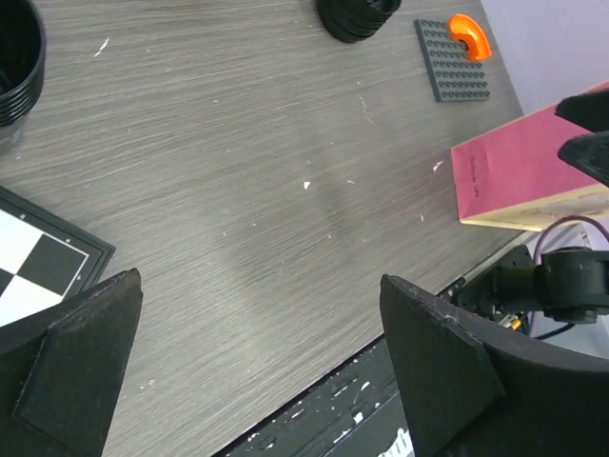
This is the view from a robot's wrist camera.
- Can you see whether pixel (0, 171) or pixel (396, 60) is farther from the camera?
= pixel (396, 60)
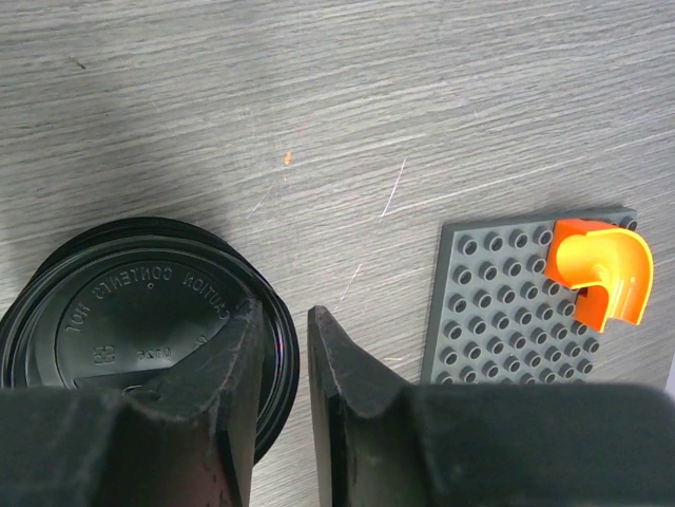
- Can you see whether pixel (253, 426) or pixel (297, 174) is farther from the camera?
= pixel (297, 174)
